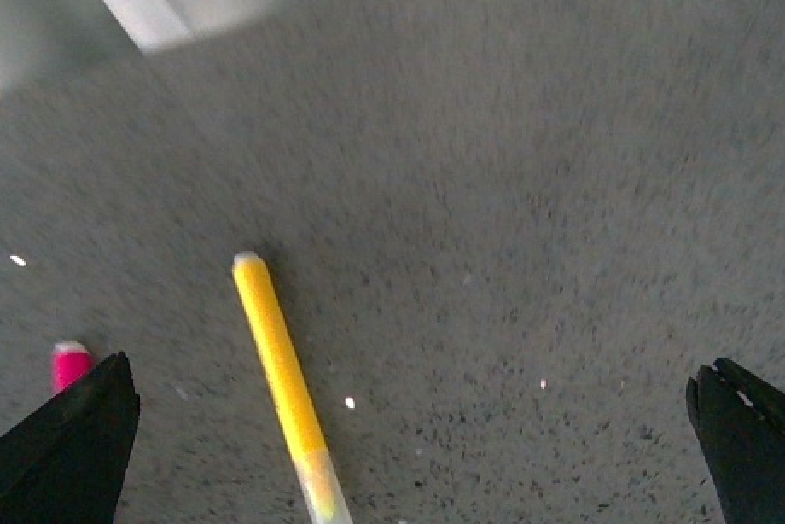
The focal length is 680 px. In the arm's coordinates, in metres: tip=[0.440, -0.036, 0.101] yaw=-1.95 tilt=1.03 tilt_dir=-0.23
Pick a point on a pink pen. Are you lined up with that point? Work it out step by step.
Pink pen: at (70, 360)
Spot straight below the gripper: (481, 509)
Offset right in the image ≈ -0.190 m
Offset up in the image ≈ 0.067 m
Image right, in the arm's axes = (cos(yaw), sin(yaw)) = (cos(-1.95), sin(-1.95)) = (-0.370, -0.929)
Image up, in the arm's axes = (-sin(yaw), cos(yaw)) = (0.929, -0.370)
Move = offset right * image right + offset up * image up = -0.190 * (-0.370, -0.929) + 0.067 * (0.929, -0.370) = (0.133, 0.152) m
New position = tip + move = (0.440, -0.036) + (0.133, 0.152) = (0.573, 0.116) m
Length of the move = sqrt(0.133^2 + 0.152^2) = 0.202 m
Lined up (within 0.02 m)? 0.202 >= 0.02, so no
